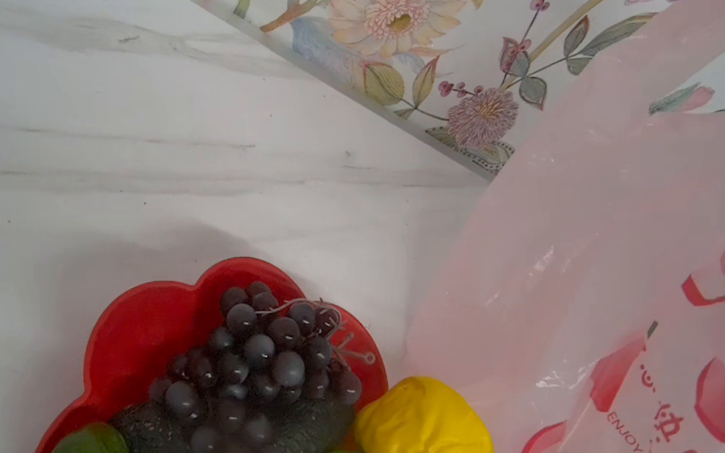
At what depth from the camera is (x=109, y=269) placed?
29.5 cm

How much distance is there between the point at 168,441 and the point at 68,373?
82 mm

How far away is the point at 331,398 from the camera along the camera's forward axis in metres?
0.304

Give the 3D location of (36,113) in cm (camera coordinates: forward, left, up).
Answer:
(30.3, 22.7, 7.6)

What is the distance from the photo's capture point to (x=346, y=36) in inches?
22.26

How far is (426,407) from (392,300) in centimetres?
18.3

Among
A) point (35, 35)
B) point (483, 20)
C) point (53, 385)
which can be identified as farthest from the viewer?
point (483, 20)

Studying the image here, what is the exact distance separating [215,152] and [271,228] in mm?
77

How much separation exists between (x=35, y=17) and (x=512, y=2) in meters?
0.458

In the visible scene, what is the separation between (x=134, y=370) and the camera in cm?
25.7

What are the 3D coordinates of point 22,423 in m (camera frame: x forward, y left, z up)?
(0.225, 0.185, -0.101)

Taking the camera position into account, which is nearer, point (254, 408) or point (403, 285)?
point (254, 408)

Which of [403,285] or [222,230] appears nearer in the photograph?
[222,230]

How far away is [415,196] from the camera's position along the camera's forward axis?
56.8 centimetres

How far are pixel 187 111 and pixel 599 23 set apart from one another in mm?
444

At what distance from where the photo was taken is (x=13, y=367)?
0.232m

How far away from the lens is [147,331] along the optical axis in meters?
0.261

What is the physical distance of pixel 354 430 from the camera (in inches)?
12.11

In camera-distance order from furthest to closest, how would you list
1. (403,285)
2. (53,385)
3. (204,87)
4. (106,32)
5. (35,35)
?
(403,285), (204,87), (106,32), (35,35), (53,385)

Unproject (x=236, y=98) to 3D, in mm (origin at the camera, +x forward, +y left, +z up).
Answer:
(444, 119, 110)

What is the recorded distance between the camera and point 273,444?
276mm

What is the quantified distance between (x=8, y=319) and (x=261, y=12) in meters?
0.403

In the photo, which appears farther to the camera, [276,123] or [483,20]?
[483,20]
